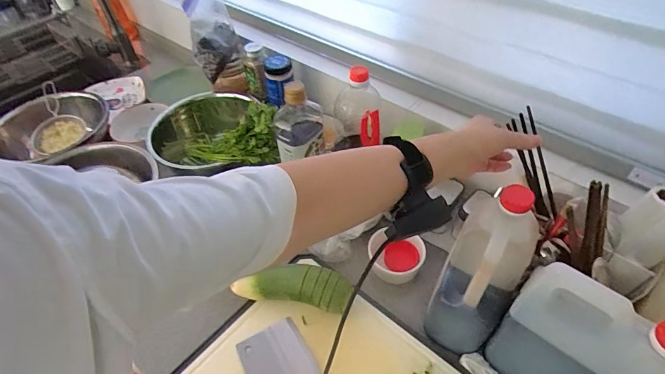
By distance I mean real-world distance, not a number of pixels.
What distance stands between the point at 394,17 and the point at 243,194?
664 millimetres

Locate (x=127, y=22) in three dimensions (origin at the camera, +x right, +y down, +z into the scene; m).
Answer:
(-0.666, -0.534, 1.236)

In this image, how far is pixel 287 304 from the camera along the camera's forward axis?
0.62m

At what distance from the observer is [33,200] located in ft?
0.58

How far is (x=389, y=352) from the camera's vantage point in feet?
1.83

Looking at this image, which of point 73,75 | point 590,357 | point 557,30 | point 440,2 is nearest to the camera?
point 590,357

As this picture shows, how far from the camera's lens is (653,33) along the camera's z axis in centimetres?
59.6

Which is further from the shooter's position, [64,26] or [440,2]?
[64,26]

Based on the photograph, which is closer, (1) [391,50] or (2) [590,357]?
(2) [590,357]

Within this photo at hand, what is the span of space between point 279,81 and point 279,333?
1.637 feet

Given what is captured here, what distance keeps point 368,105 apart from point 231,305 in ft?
1.43

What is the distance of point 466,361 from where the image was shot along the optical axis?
0.56 meters

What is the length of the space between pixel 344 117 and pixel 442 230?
0.28m

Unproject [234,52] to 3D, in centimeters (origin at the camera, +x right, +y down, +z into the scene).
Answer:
(-23.0, -31.6, 89.3)

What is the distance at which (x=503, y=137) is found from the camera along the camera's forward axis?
0.44 meters

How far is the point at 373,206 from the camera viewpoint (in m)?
0.39

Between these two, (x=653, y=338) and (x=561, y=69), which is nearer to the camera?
(x=653, y=338)

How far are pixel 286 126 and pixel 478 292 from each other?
0.40m

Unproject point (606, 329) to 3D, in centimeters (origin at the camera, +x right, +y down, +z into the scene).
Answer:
(29.3, 15.2, 40.7)

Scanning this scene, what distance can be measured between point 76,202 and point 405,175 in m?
0.29

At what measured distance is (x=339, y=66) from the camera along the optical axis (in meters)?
0.88

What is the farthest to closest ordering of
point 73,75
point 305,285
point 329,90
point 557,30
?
point 73,75, point 329,90, point 557,30, point 305,285

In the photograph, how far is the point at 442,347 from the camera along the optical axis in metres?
0.58
